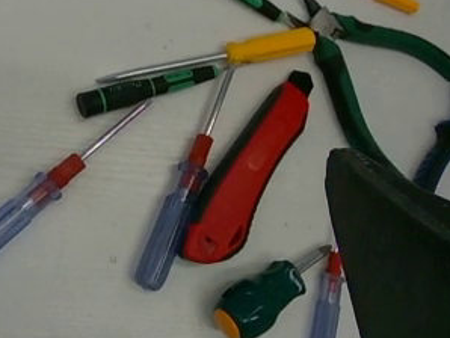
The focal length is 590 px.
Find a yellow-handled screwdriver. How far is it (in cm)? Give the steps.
Pixel: (298, 41)
Opposite edges: (99, 83), (316, 37)
Size in the image = sqrt((316 - 99)^2 + (83 - 37)^2) = 222 px
Real size ≈ 15.8 cm
Distance = focal length * real size / size in the image = 590 * 15.8 / 222 = 42.0 cm
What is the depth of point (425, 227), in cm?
9.3
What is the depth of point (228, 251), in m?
0.365
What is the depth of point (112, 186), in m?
0.371
